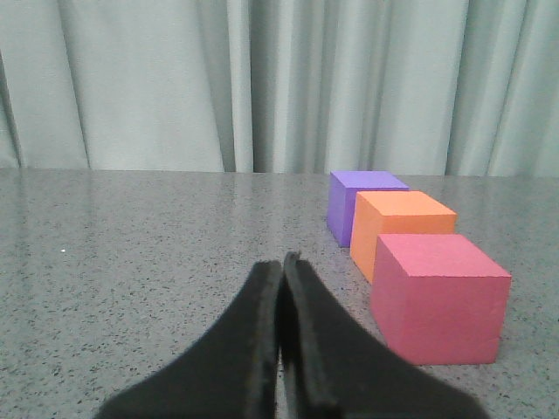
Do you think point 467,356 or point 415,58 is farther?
point 415,58

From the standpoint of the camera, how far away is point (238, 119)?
0.632 meters

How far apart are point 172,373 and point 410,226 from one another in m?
0.281

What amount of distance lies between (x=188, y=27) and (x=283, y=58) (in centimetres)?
13.7

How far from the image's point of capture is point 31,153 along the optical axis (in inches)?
24.83

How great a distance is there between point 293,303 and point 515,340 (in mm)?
246

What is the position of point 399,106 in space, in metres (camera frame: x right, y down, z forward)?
(0.183, -0.128, 0.659)

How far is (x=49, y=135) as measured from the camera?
2.044 ft

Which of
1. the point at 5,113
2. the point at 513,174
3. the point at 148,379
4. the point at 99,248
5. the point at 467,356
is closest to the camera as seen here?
the point at 148,379

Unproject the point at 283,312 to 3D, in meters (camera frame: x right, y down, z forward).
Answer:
(0.001, 0.031, 0.107)

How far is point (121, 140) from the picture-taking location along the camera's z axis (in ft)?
2.090

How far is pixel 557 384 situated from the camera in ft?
0.788

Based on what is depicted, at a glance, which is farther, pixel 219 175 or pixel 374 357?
pixel 219 175

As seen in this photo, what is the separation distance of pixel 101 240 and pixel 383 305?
26.8cm

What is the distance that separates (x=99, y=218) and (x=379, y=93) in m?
0.438

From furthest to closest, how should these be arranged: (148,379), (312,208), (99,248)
1. (312,208)
2. (99,248)
3. (148,379)

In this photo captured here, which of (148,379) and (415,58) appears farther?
(415,58)

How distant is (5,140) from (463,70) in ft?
2.242

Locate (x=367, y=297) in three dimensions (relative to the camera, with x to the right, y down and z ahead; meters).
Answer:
(0.066, 0.081, 0.324)

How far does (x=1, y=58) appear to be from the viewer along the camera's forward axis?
1.921ft

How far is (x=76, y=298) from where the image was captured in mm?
308

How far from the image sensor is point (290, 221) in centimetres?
46.7

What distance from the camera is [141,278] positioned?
337 mm
